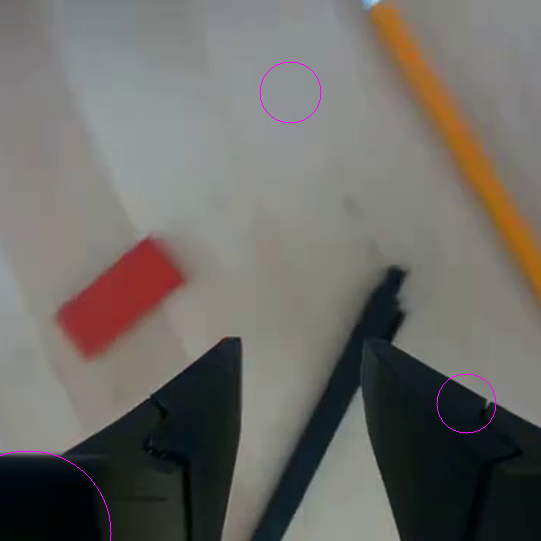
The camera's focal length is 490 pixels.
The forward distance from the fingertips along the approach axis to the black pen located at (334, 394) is 4 centimeters.
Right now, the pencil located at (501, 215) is 9 centimeters from the gripper tips.
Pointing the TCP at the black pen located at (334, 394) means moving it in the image down.
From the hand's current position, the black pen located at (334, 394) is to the right.
